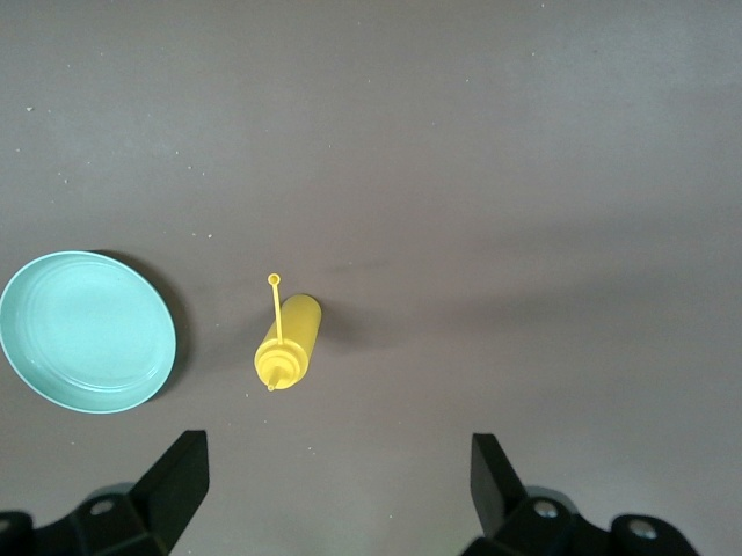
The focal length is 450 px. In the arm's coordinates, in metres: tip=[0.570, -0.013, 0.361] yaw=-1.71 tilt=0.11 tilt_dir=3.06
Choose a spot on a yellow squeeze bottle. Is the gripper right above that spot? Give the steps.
Yellow squeeze bottle: at (284, 352)
Going straight down, the gripper lands at: (359, 262)
Gap right in the picture ≈ -0.063 m
Gap up in the picture ≈ -0.051 m
Picture right, in the arm's axes = (cos(yaw), sin(yaw)) = (cos(-1.71), sin(-1.71)) = (-0.139, -0.990)
Picture up, in the arm's axes = (-sin(yaw), cos(yaw)) = (0.990, -0.139)
Move = gap right × picture right + gap up × picture up = -0.063 × (-0.139, -0.990) + (-0.051) × (0.990, -0.139) = (-0.042, 0.069) m
New position = tip + move = (0.570, -0.013) + (-0.042, 0.069) = (0.528, 0.056) m
Length of the move = √((-0.042)² + 0.069²) = 0.081 m
Lined up (within 0.02 m)? 0.081 ≥ 0.02, so no
